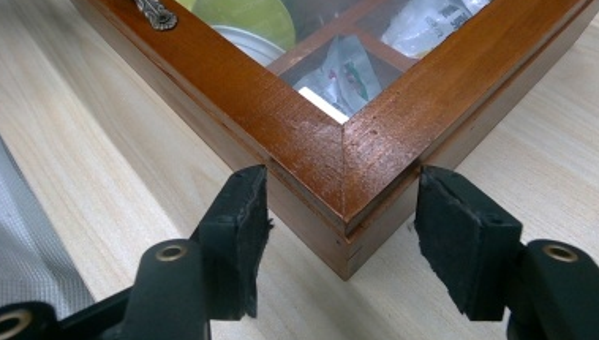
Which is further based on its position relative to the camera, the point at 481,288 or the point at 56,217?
the point at 56,217

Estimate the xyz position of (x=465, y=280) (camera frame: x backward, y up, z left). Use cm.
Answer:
(-7.3, -2.4, -3.6)

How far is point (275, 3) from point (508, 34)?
0.100m

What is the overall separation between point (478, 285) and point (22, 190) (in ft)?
1.002

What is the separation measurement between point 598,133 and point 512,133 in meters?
0.041

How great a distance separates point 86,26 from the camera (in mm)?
241

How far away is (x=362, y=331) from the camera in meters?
0.130

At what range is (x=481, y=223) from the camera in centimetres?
6.6

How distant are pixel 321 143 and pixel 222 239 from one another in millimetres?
32

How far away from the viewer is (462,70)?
0.292ft

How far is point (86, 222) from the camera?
0.165 meters

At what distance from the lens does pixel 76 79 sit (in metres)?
0.215

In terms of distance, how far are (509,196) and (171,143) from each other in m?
0.167

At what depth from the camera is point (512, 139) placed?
16.5 cm

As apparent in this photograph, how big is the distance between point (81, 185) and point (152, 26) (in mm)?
93

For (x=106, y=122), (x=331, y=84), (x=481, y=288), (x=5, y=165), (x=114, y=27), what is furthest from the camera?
(x=5, y=165)

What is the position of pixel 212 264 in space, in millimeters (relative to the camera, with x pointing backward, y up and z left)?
(-71, -19, 18)

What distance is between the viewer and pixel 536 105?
17.4 centimetres

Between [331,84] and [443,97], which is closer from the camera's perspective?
[443,97]

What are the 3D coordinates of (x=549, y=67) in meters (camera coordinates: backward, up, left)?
(-0.174, 0.054, -0.132)

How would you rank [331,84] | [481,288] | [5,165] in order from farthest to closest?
[5,165] > [331,84] > [481,288]

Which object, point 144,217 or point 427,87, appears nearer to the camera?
point 427,87

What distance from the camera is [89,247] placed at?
158 mm
